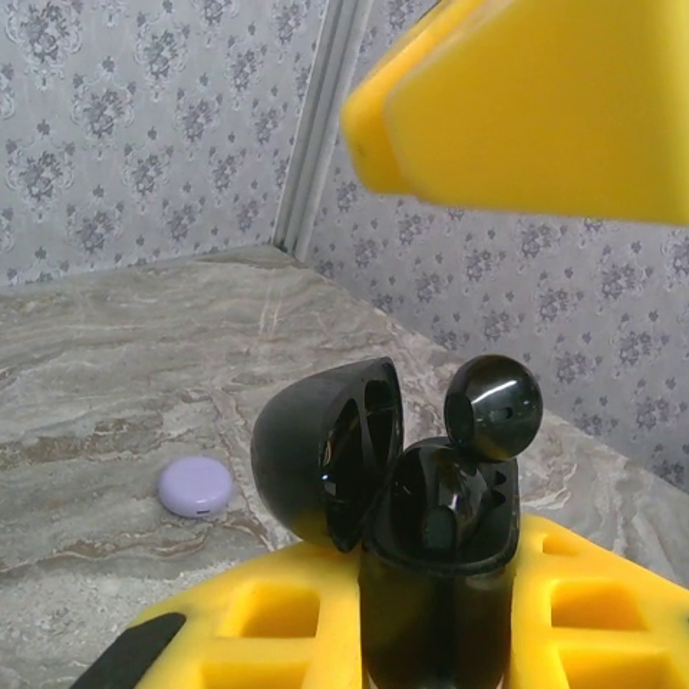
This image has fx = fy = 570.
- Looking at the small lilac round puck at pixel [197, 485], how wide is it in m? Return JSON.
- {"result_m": 0.050}
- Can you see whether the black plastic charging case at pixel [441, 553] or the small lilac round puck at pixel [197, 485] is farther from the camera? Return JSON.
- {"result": "small lilac round puck"}
